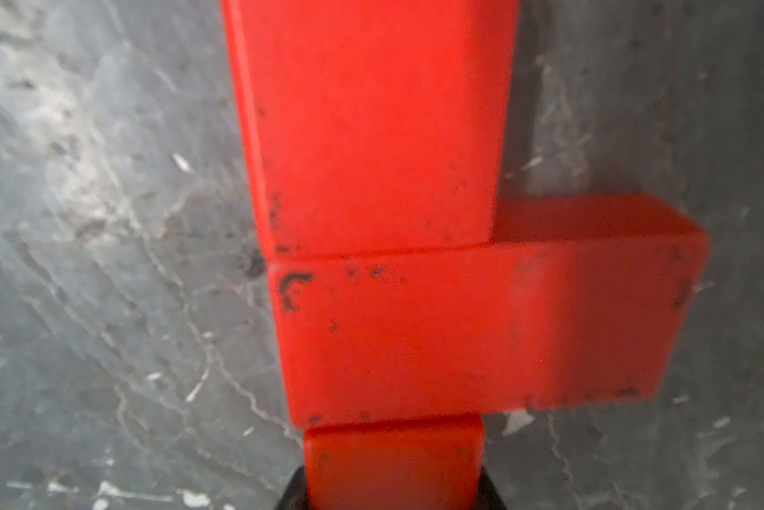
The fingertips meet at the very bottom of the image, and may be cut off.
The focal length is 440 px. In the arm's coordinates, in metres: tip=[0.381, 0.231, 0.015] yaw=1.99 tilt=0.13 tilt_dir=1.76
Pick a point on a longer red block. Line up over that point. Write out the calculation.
Longer red block: pixel (538, 320)
Where the gripper would land: (397, 488)
Offset right in the image ~ 0.020 m
Offset up in the image ~ 0.049 m
Image right, in the arm's axes = (cos(yaw), sin(yaw)) = (cos(1.99), sin(1.99)) = (-0.407, 0.913)
Image up, in the arm's axes = (-sin(yaw), cos(yaw)) = (-0.913, -0.407)
Move = offset right * image right + offset up * image up = 0.020 * (-0.407, 0.913) + 0.049 * (-0.913, -0.407) = (-0.053, -0.002) m
New position = tip + move = (0.381, 0.231) + (-0.053, -0.002) = (0.328, 0.229) m
Length of the move = sqrt((-0.053)**2 + (-0.002)**2) = 0.053 m
Lined up to begin with (within 0.02 m)? 0.053 >= 0.02, so no
